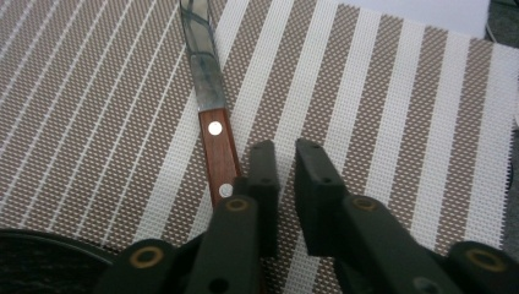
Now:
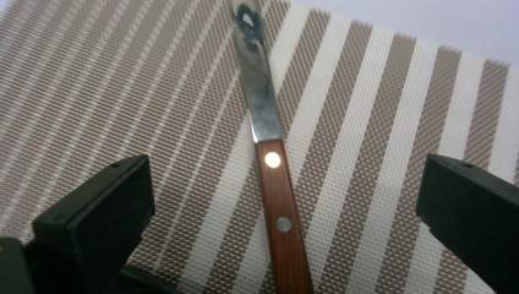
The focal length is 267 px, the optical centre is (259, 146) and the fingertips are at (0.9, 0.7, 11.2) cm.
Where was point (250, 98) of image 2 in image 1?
[195, 70]
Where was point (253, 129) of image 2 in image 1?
[198, 100]
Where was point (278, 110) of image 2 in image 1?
[223, 77]
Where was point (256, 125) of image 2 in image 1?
[200, 96]
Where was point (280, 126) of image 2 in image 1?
[227, 93]
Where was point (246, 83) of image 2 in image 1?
[191, 58]
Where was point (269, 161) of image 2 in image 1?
[212, 129]
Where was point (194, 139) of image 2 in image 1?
[140, 114]
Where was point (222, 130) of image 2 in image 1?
[168, 104]
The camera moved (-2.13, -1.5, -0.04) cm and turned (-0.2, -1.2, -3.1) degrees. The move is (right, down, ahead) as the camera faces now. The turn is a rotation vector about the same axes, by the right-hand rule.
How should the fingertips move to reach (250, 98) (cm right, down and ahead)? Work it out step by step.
In image 1: (195, 70)
Lens distortion: small
With the camera's turn undone = (195, 70) rotated by (0.2, 1.2, 3.1) degrees = (205, 66)
Parallax in x = 205 - 250 = -45 px
Pixels from centre = 205 - 259 = -54 px
Depth = (focal length × move right - pixels from centre × move ahead) / parallax = (267 × (-2.13) - (-54) × (-0.04)) / (-45) = (-568.71 - 2.16) / (-45) = -570.87 / (-45) = 12.7 cm
Right of the camera = (x - centre x) × depth / focal length = (250 - 259) × 12.7 / 267 = -0.4 cm
Down from the camera = (y - centre y) × depth / focal length = (98 - 146) × 12.7 / 267 = -2.3 cm
Offset = (right, down, depth) - fingertips = (-0.4, -2.3, 12.7) - (0.9, 0.7, 11.2) = (-1.3, -3.0, 1.5) cm
Would closing now pinch that exact spot? no
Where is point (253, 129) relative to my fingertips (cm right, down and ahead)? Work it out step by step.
In image 1: (198, 100)
Lens distortion: small
With the camera's turn undone = (198, 100) rotated by (0.2, 1.2, 3.1) degrees = (206, 96)
Parallax in x = 206 - 253 = -47 px
Pixels from centre = 206 - 259 = -53 px
Depth = (focal length × move right - pixels from centre × move ahead) / parallax = (267 × (-2.13) - (-53) × (-0.04)) / (-47) = (-568.71 - 2.12) / (-47) = -570.83 / (-47) = 12.1 cm
Right of the camera = (x - centre x) × depth / focal length = (253 - 259) × 12.1 / 267 = -0.3 cm
Down from the camera = (y - centre y) × depth / focal length = (129 - 146) × 12.1 / 267 = -0.8 cm
Offset = (right, down, depth) - fingertips = (-0.3, -0.8, 12.1) - (0.9, 0.7, 11.2) = (-1.2, -1.5, 0.9) cm
Would closing now pinch that exact spot? maybe
